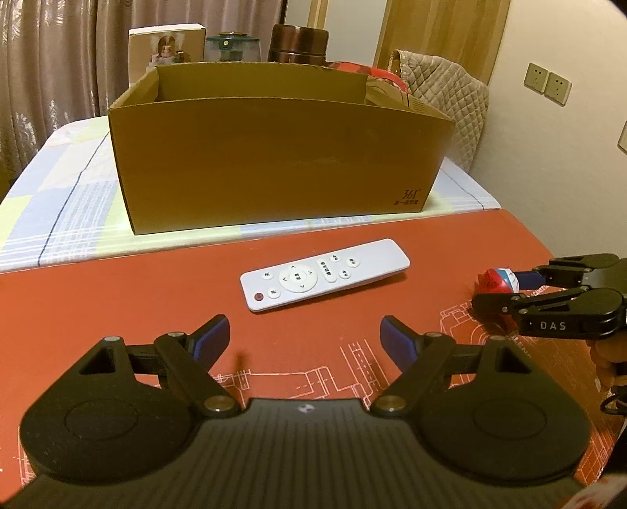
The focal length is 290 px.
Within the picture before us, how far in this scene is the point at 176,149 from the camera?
0.209 meters

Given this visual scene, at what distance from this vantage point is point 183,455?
4.2 centimetres

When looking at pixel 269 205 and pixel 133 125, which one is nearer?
pixel 133 125

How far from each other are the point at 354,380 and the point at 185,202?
0.204m

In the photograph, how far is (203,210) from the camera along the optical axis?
10.25 inches

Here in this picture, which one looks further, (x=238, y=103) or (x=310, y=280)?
(x=310, y=280)

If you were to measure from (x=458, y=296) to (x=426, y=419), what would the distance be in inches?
9.59

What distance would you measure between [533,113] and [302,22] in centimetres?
91.5

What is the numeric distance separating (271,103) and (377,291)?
181mm

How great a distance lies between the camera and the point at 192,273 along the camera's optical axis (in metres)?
0.236

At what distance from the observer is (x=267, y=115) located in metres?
0.212

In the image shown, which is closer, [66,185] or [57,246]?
[57,246]

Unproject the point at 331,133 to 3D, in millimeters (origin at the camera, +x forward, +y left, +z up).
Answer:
(241, -23, 100)

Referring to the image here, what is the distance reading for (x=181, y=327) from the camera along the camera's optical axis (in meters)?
0.197

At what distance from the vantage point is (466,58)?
0.675m

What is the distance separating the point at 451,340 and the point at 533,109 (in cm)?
100.3

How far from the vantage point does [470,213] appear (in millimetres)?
391

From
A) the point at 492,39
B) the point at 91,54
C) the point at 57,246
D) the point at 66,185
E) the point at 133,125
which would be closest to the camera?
the point at 133,125

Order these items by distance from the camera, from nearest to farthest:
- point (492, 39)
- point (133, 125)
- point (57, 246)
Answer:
point (133, 125) < point (57, 246) < point (492, 39)

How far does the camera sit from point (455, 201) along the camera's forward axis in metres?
0.401

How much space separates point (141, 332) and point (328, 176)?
21.3 centimetres

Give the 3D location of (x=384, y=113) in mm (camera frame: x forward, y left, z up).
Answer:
(239, -72, 123)

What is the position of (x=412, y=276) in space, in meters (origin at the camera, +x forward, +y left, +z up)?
(0.272, -0.105, -0.027)
